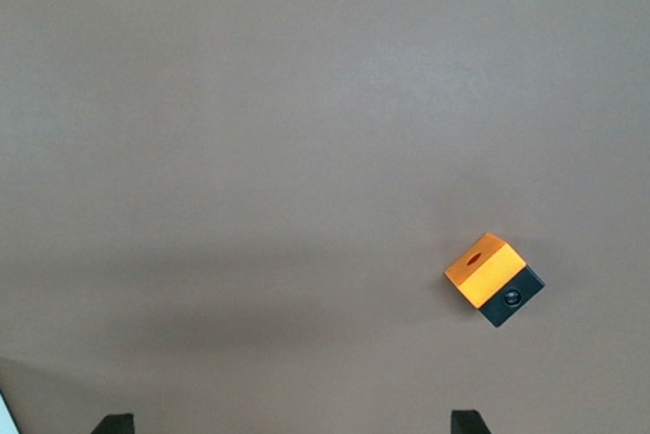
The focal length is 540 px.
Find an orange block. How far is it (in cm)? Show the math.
Position in the image: (489, 264)
Endpoints: (460, 291), (510, 245)
Size in pixels = √((510 - 460)² + (291 - 245)²) = 68 px
True size ≈ 7.3 cm
Distance = focal length × true size / size in pixels = 540 × 7.3 / 68 = 58.0 cm
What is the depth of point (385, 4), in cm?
60.7
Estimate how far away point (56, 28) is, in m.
0.618
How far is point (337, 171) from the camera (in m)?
0.637
